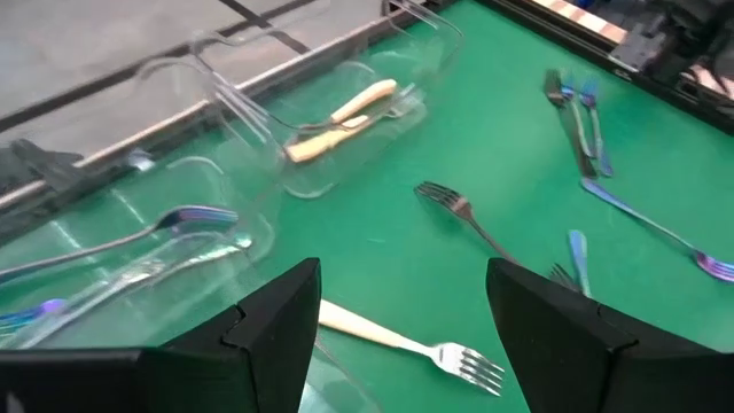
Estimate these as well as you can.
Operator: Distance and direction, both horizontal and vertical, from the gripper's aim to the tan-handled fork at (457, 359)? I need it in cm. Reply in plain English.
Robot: 5.6cm to the right and 15.2cm down.
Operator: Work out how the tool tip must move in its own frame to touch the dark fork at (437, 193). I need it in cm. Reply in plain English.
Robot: In the gripper's frame, the offset from the fingertips to the dark fork at (437, 193) is 6.0cm to the right, 6.4cm down and 28.6cm forward.
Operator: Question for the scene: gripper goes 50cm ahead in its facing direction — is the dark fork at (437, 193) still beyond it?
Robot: nope
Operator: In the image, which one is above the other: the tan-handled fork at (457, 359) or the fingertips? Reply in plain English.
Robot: In the image, the fingertips are above the tan-handled fork at (457, 359).
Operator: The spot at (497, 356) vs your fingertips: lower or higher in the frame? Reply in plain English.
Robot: In the frame, the spot at (497, 356) appears lower than the fingertips.
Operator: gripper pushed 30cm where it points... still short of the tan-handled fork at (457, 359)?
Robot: nope
